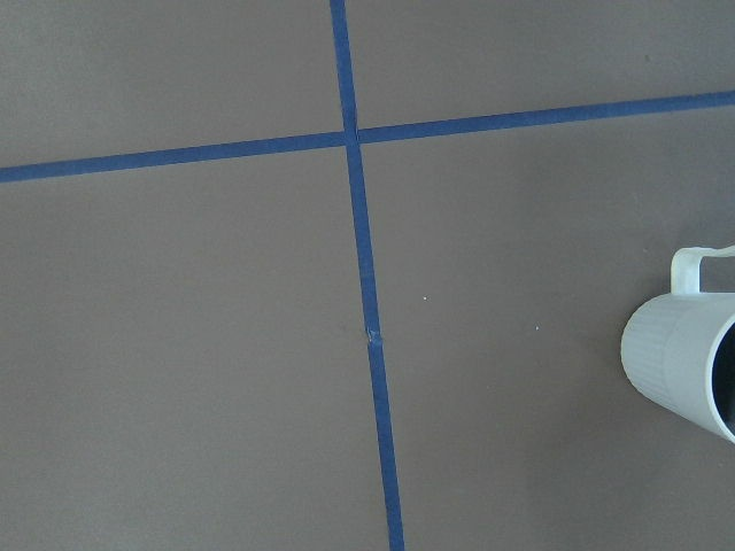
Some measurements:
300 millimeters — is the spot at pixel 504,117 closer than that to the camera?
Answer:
nope
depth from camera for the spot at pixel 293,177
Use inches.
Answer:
14.1 inches
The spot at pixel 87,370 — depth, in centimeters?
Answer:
35.8 centimeters
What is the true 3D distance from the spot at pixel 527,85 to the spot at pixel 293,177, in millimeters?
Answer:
169 millimeters
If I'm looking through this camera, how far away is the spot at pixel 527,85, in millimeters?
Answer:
360 millimeters
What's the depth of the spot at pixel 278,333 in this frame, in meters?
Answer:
0.359 meters
